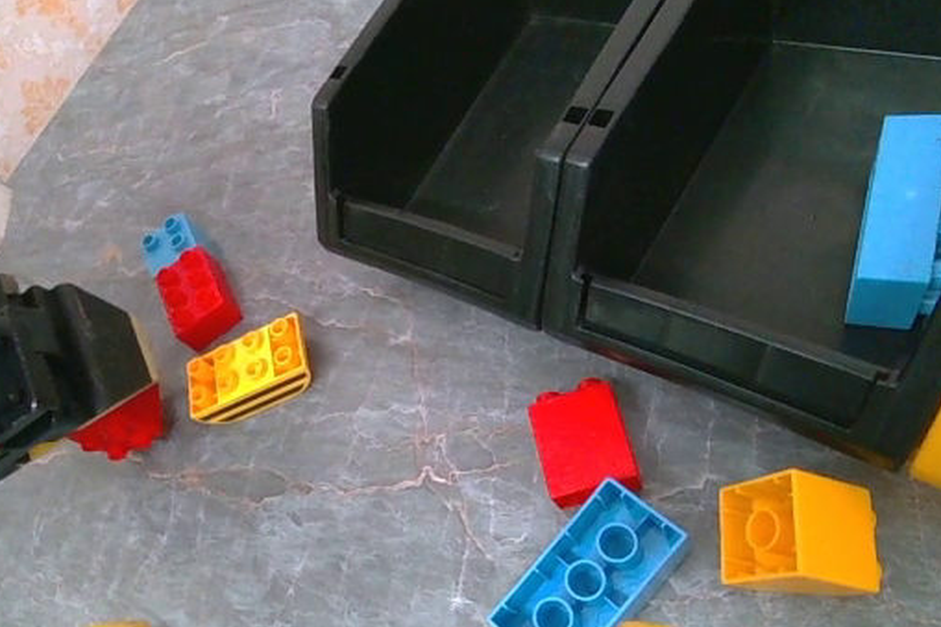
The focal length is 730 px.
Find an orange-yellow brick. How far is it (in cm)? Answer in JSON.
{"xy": [256, 372], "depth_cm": 33.4}
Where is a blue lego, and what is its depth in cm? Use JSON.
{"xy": [917, 180], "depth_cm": 22.7}
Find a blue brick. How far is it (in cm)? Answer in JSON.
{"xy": [618, 550], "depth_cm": 24.0}
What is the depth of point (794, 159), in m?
0.281
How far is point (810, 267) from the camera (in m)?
0.262
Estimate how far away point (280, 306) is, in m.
0.373
